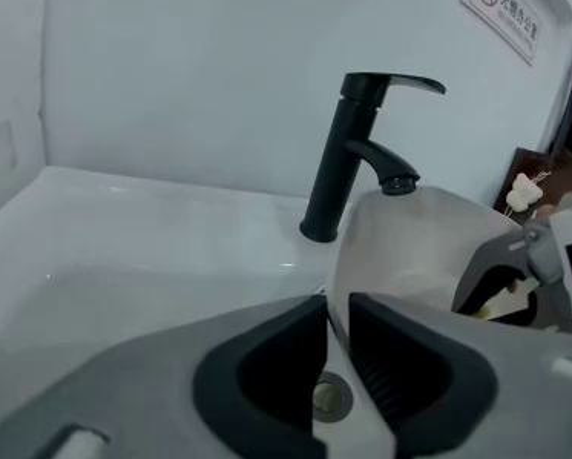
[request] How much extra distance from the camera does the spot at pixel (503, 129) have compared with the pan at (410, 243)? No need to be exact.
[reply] 3 inches.
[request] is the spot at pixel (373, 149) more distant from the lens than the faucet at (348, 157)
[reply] No.
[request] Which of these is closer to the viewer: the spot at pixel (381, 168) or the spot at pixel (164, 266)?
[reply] The spot at pixel (381, 168).
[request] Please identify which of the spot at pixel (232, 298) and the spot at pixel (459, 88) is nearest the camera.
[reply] The spot at pixel (232, 298).
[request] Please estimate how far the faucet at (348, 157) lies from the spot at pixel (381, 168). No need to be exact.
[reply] 2 inches.
